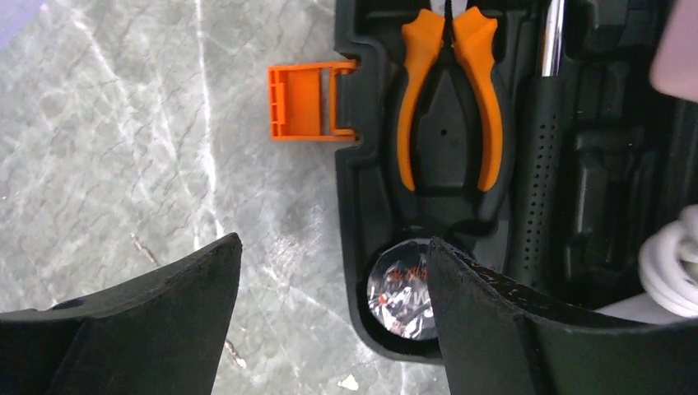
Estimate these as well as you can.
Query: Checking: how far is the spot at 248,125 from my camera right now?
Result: 7.4 inches
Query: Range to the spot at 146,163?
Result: 7.7 inches
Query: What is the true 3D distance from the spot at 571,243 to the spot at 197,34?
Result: 8.3 inches
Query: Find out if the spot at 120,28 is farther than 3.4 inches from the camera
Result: yes
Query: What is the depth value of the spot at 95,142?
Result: 7.7 inches
